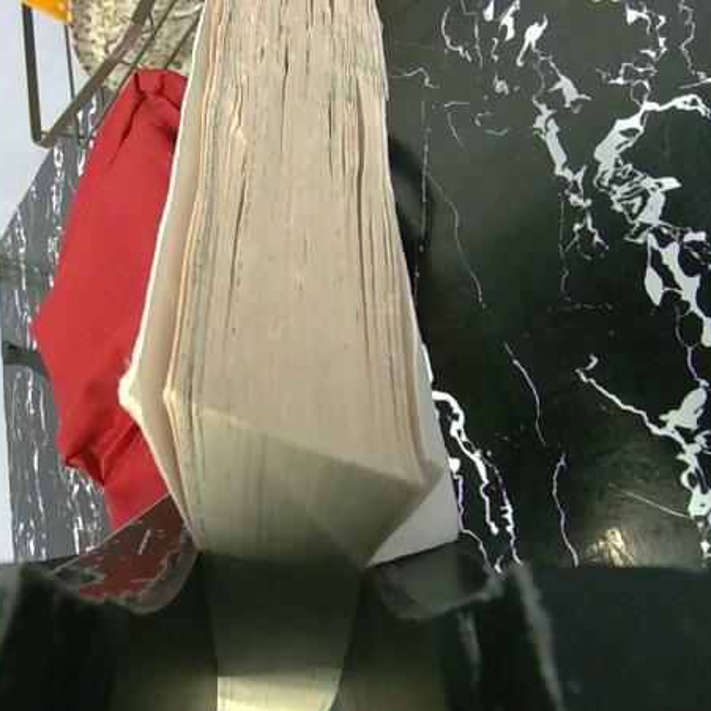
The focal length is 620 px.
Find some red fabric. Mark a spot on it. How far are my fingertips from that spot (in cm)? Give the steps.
Where the fingertips would meet: at (279, 465), depth ≈ 14.9 cm
Red fabric: at (85, 327), depth ≈ 49.0 cm
Ahead = object depth - fingertip depth = 49.0 - 14.9 = 34.1 cm
Right of the fingertips ≈ -15.8 cm
Down from the fingertips ≈ -6.5 cm
Total distance = √(ahead² + right² + down²) = √(34.1² + (-15.8)² + (-6.5)²) = 38.1 cm
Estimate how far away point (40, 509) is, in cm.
77.8
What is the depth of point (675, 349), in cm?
24.8
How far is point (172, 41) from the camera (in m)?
0.467
